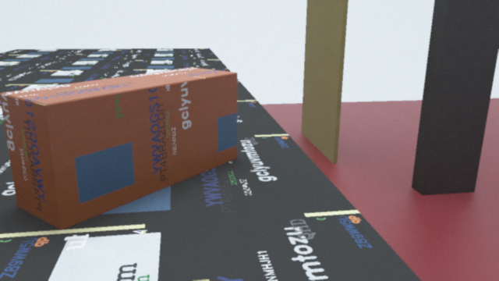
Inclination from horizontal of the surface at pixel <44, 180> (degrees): 90
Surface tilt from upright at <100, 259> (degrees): 90
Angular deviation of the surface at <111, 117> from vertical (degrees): 0
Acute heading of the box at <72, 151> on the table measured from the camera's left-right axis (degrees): 53
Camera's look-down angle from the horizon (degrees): 17
